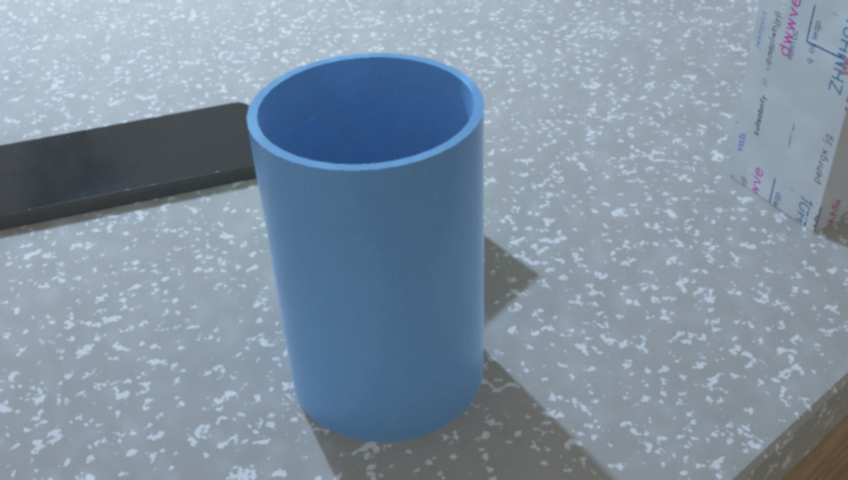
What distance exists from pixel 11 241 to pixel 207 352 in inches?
5.07

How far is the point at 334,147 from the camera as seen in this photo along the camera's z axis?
0.324 meters

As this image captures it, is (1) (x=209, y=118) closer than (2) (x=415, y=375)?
No

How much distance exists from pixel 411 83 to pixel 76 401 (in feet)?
0.557

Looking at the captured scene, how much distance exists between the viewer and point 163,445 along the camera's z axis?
32.3 cm

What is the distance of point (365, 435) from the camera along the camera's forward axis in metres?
0.319

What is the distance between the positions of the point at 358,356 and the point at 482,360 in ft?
0.194

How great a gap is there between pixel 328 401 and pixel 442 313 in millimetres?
54

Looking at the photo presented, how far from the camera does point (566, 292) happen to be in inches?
14.95

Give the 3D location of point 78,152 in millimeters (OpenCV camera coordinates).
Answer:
(-174, -44, 466)

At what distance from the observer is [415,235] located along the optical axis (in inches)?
10.63

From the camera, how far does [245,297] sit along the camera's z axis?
38.5 cm

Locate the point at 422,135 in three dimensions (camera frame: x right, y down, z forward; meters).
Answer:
(-0.001, -0.036, 0.321)

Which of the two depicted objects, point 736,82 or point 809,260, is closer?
point 809,260

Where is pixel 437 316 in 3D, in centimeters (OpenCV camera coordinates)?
(0.4, 2.4, 29.3)

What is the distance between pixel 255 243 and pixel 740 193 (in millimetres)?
224

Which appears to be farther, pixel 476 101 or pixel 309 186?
pixel 476 101

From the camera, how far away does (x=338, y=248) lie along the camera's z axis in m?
0.270

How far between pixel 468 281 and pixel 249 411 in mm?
98

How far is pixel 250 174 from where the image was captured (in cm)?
45.2

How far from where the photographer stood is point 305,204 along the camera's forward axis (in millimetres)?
265

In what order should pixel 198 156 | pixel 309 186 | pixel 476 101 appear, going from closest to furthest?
pixel 309 186 → pixel 476 101 → pixel 198 156

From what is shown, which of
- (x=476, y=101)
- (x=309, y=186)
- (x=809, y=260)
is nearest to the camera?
(x=309, y=186)
